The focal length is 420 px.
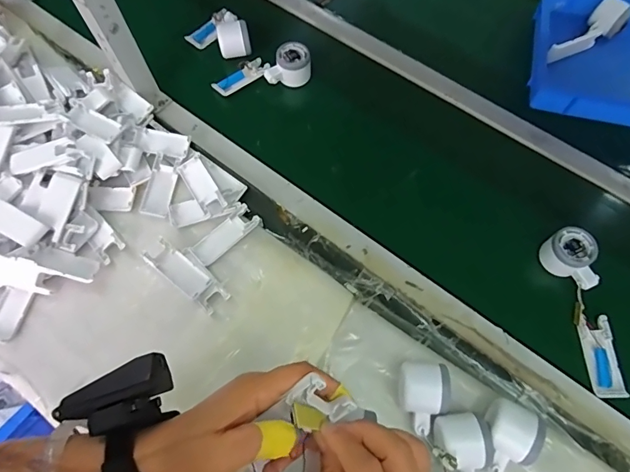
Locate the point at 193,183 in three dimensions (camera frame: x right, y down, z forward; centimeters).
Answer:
(-18.9, -8.2, 65.8)

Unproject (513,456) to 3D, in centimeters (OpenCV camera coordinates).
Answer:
(22.4, 24.9, 47.0)

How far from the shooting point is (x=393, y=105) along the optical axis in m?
0.78

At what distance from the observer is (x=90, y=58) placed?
777 millimetres

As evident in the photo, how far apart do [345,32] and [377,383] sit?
0.64 m

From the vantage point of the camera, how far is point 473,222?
81.2cm

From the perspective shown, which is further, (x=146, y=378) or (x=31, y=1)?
(x=31, y=1)

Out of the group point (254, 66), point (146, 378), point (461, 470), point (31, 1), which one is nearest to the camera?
point (146, 378)

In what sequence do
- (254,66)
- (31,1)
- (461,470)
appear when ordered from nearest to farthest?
(461,470), (254,66), (31,1)

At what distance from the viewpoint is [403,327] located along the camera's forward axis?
1.882 ft

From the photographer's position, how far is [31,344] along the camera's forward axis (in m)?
0.57

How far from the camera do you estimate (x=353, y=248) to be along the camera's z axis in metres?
0.62

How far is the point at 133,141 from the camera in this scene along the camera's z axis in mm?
671

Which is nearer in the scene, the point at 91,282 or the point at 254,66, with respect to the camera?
the point at 91,282

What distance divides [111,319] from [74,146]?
259mm

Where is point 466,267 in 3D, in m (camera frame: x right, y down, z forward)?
(0.300, 0.063, 0.824)

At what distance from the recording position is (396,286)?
59.9cm

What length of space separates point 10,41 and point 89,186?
13.14 inches

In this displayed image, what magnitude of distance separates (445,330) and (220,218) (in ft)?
1.18

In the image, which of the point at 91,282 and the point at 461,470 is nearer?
the point at 461,470

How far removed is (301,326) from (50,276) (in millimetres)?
361

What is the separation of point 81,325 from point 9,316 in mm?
95

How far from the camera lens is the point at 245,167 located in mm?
677
